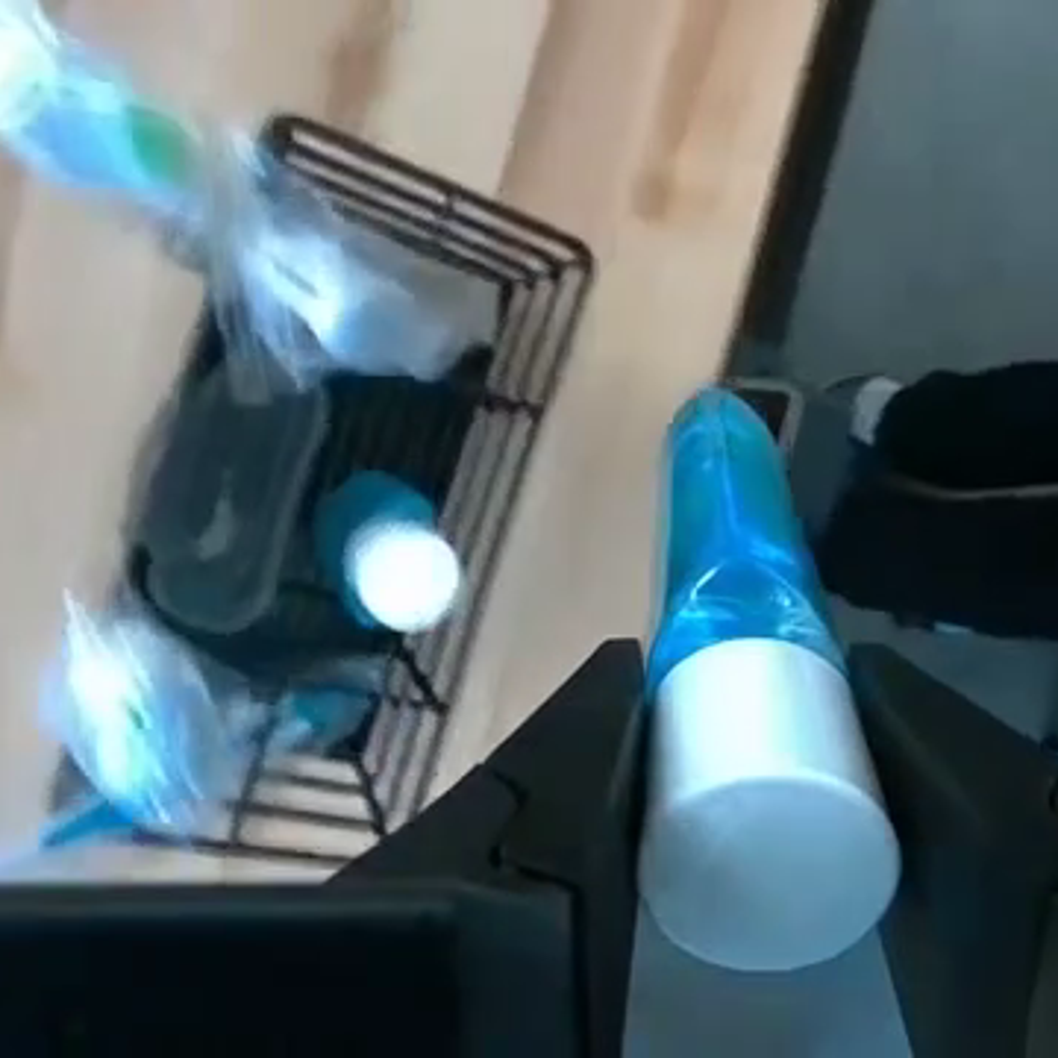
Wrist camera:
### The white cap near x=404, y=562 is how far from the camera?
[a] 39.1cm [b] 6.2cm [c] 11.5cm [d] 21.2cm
[d]

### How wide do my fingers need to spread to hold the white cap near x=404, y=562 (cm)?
2.4cm

